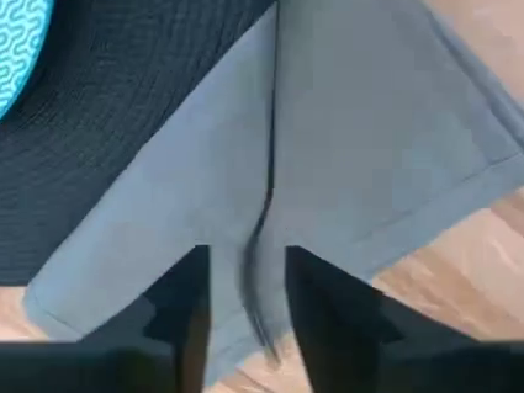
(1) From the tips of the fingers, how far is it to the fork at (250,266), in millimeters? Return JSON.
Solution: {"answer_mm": 90}
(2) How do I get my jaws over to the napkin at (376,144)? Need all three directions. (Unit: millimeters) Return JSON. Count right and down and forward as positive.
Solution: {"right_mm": 56, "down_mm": -20, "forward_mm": 66}
